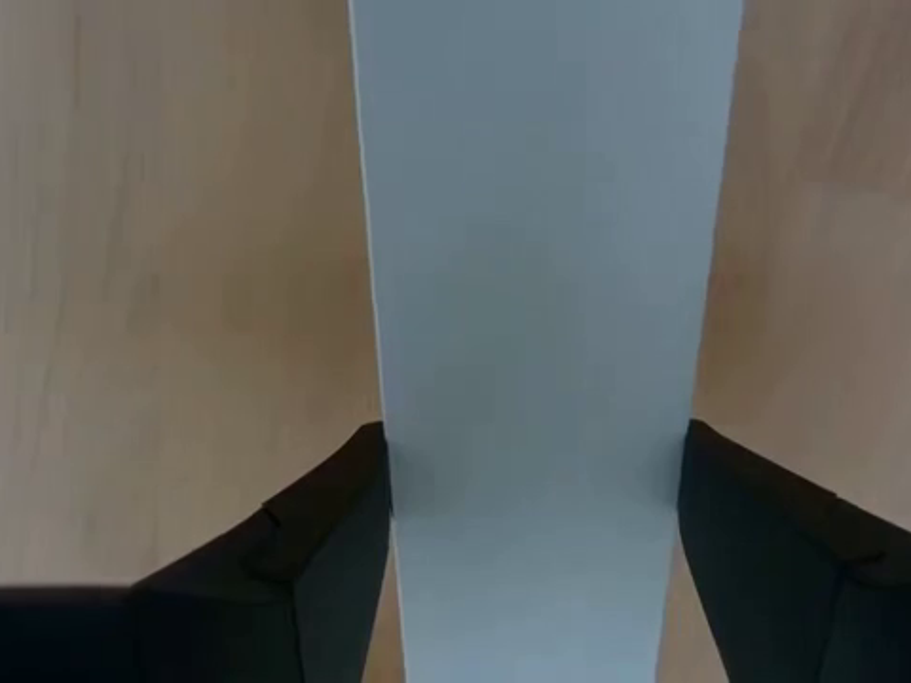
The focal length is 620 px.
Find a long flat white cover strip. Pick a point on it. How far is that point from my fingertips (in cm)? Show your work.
Where the fingertips would meet: at (527, 455), depth ≈ 11.0 cm
Long flat white cover strip: at (543, 285), depth ≈ 8.7 cm
Ahead = object depth − fingertip depth = 8.7 − 11.0 = -2.3 cm
Right of the fingertips ≈ 0.0 cm
Down from the fingertips ≈ -2.8 cm
Distance = √(ahead² + right² + down²) = √((-2.3)² + 0.0² + (-2.8)²) = 3.6 cm
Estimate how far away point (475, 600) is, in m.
0.11
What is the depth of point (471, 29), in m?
0.08
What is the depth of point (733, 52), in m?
0.08
